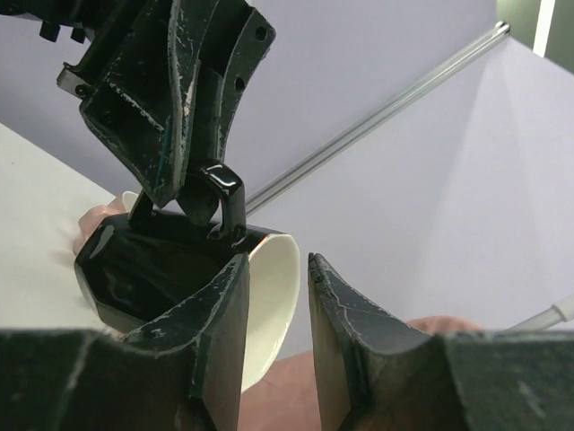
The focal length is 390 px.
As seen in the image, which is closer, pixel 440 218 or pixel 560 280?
pixel 560 280

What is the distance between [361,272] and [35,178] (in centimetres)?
62.0

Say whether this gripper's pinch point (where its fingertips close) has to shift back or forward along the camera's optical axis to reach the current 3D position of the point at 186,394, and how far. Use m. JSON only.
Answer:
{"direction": "back", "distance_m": 0.094}

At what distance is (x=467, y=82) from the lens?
0.928 meters

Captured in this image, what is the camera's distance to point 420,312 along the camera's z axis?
29.24 inches

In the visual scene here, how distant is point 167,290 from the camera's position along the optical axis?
0.597ft

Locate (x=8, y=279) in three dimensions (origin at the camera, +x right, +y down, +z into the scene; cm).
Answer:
(-31.6, 7.3, 43.1)

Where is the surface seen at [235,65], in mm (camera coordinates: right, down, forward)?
(-27, -79, 203)

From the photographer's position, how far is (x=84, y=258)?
0.205 m

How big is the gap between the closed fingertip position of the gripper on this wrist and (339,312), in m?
0.064

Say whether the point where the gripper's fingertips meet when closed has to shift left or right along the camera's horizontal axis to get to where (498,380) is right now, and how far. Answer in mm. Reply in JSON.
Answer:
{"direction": "right", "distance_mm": 21}

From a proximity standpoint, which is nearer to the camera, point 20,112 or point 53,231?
point 53,231

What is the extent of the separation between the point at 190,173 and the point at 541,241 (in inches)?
29.41

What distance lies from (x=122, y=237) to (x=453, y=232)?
28.48 inches

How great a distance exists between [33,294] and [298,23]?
0.622m

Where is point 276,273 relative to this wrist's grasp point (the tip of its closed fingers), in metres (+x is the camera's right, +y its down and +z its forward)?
(-0.002, 0.015, 0.065)

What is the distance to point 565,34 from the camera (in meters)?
2.297

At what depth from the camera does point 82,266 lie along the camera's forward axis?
20.4 cm

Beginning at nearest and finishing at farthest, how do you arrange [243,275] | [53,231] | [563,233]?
[243,275], [53,231], [563,233]

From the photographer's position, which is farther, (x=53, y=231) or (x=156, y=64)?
(x=53, y=231)

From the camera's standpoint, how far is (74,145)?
722mm

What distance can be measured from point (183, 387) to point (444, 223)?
822 mm

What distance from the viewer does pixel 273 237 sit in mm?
190

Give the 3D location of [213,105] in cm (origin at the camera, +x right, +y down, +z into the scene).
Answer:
(-3.6, -5.4, 19.1)

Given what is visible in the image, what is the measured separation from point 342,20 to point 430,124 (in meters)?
0.328

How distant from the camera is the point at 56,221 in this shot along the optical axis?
56.6cm

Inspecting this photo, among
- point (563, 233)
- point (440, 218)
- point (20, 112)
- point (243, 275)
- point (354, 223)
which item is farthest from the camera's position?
point (354, 223)
